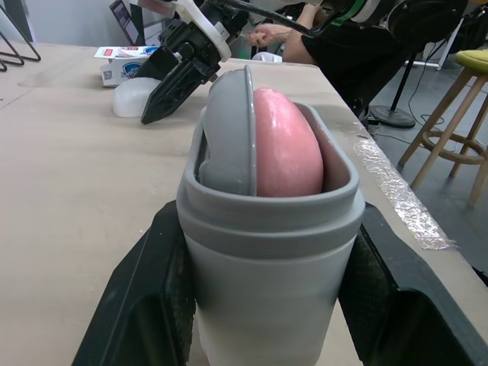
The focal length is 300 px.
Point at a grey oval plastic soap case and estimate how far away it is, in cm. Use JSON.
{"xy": [270, 257], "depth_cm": 5.9}
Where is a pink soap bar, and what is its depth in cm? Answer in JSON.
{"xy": [290, 164], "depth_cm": 6.6}
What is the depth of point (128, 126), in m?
0.29
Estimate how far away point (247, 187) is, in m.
0.06
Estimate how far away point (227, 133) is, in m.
0.07
